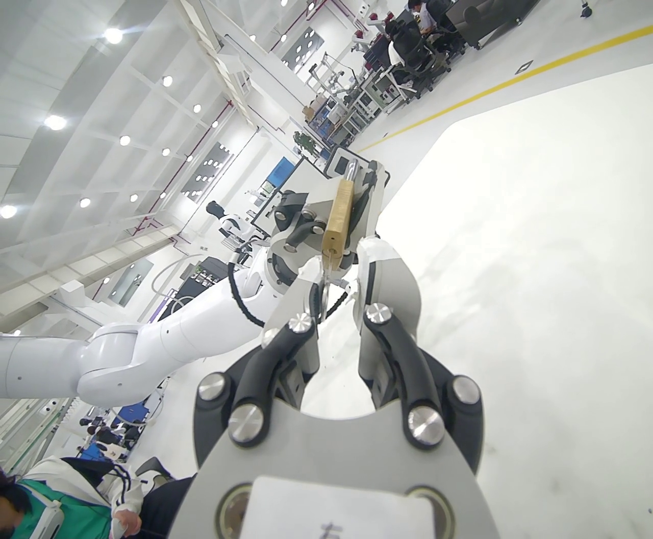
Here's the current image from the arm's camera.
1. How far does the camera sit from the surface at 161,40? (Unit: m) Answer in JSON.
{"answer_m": 3.09}
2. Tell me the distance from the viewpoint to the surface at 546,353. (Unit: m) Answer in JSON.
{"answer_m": 0.18}
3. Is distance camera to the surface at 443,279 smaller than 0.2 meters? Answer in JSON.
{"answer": false}
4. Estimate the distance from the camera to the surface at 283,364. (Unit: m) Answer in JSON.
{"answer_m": 0.08}
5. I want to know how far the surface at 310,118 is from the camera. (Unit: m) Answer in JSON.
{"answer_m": 4.41}
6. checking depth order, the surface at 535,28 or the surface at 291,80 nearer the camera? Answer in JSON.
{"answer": "surface at 535,28"}
